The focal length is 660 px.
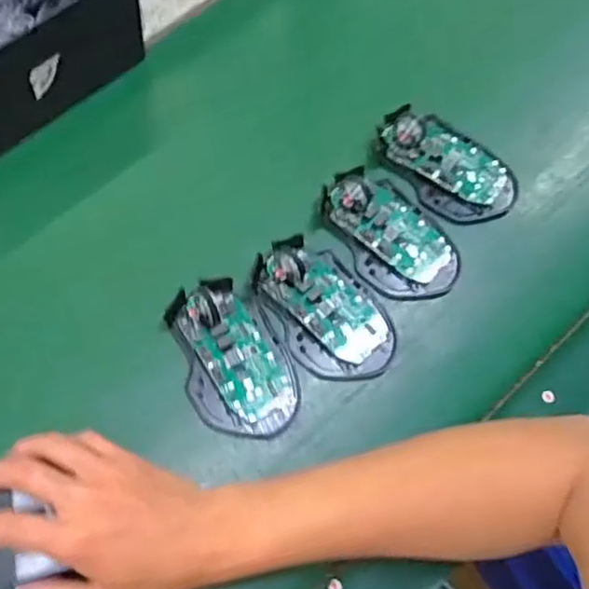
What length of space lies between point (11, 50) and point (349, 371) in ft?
1.067

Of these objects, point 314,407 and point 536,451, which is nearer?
point 536,451

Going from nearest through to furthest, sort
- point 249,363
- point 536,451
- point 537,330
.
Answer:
point 536,451 < point 249,363 < point 537,330

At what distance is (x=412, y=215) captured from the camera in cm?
51.6

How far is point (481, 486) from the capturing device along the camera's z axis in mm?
364

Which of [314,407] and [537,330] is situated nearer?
[314,407]

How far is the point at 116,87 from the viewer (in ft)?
1.739

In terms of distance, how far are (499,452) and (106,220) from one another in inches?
12.27

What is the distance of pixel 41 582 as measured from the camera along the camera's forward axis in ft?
1.163

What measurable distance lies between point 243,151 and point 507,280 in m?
0.225

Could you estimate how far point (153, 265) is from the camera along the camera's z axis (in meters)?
0.487

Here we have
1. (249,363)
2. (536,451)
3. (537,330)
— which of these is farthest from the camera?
(537,330)

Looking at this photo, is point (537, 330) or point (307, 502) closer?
point (307, 502)

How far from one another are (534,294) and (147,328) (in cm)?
28.5

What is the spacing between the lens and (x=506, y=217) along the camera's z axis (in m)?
0.536

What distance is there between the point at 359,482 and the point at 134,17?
387mm

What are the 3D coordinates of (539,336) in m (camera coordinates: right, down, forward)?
(0.174, 0.032, 0.500)

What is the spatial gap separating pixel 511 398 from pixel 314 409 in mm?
139

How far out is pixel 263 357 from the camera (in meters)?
0.453

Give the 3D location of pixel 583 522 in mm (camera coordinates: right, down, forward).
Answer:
(141, 113, 337)

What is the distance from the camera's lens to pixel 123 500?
35.8 cm

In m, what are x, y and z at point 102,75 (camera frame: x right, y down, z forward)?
(-0.153, -0.172, 0.522)

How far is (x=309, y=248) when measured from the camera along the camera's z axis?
1.624ft
